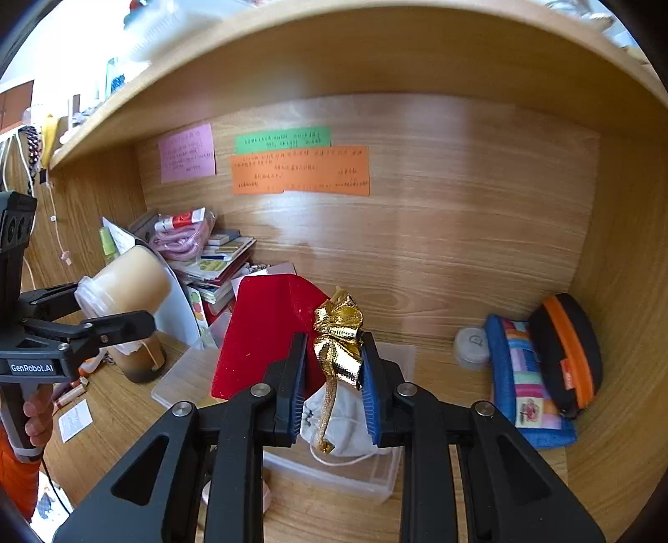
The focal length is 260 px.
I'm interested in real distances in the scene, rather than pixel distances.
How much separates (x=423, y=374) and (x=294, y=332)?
0.277 m

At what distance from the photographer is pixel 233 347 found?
0.121 metres

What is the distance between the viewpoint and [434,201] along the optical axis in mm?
288

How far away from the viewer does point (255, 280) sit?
0.143 meters

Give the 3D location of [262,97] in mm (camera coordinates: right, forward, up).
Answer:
(-76, 231, 202)

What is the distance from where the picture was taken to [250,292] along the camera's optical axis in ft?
0.455

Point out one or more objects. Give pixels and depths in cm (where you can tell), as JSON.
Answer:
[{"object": "white cloth bag", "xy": [347, 430], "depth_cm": 21.9}, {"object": "clear plastic bin", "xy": [376, 476]}, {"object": "red velvet pouch", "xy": [263, 330], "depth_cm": 12.4}, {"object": "blue pouch", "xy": [522, 372], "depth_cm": 22.0}]

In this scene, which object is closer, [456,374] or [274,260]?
[456,374]

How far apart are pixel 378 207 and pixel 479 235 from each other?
138 millimetres

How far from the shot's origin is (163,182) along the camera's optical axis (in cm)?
39.8

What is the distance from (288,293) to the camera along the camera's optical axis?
0.133m

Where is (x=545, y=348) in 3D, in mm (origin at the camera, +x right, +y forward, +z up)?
(251, 213, -83)

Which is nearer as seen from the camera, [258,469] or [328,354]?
[258,469]

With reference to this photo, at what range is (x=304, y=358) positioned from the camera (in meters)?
0.099

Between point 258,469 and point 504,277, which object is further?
point 504,277

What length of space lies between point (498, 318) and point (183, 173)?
559 millimetres

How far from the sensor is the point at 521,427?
0.571 ft

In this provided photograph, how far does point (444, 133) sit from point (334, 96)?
0.445ft
